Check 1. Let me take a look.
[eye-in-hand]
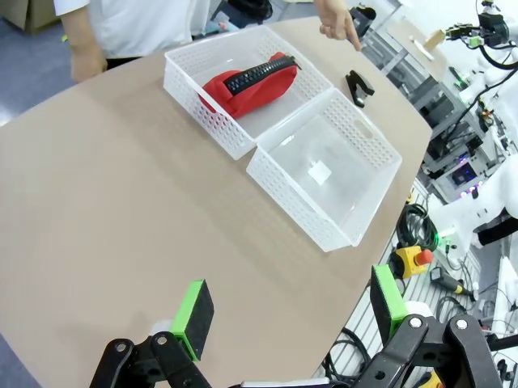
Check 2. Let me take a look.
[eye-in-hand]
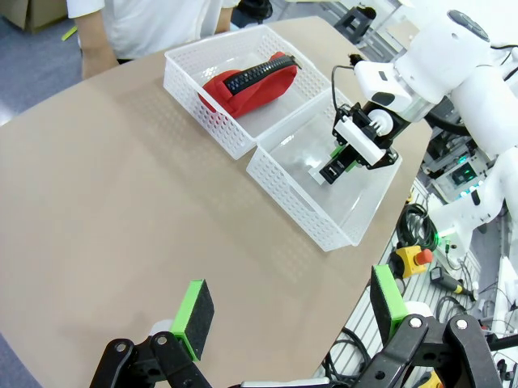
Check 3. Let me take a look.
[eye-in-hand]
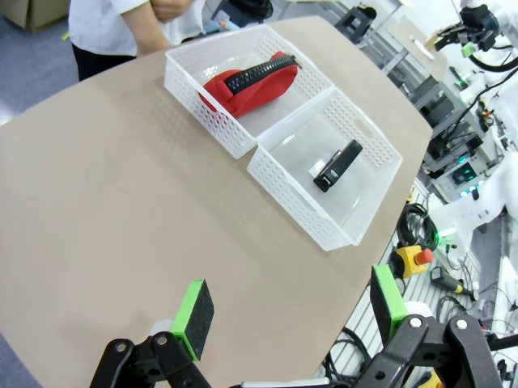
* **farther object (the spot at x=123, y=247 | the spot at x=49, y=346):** The spot at x=123, y=247
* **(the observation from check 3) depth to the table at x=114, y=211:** 359 mm
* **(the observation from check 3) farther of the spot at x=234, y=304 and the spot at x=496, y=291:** The spot at x=496, y=291
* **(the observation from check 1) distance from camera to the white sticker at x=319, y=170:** 555 mm
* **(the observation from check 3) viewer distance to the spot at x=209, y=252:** 394 mm
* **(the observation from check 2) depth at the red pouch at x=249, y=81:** 436 mm
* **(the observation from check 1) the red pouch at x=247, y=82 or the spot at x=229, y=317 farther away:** The red pouch at x=247, y=82
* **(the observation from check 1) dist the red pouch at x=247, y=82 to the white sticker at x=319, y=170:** 222 mm
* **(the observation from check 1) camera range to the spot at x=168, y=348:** 90 mm
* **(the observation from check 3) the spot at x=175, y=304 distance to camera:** 343 mm
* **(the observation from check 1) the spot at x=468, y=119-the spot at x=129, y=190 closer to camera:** The spot at x=129, y=190
